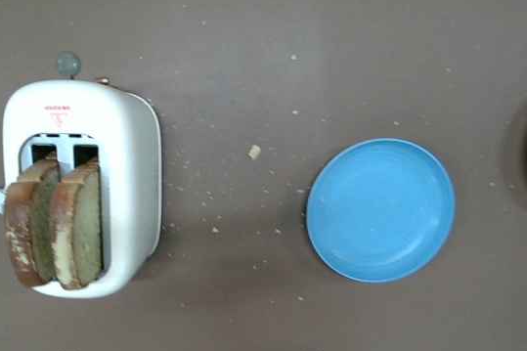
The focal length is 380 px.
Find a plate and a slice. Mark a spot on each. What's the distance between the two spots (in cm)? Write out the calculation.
Plate: pixel (380, 210), depth ≈ 52.6 cm
Slice: pixel (75, 205), depth ≈ 31.2 cm
Difference in the image plane ≈ 34.4 cm
Depth difference = 52.6 - 31.2 = 21.4 cm
Distance = √(difference in the image plane² + depth difference²) = √(34.4² + 21.4²) = 40.5 cm
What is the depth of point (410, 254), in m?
0.533
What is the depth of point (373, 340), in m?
0.572
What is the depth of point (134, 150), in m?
0.379
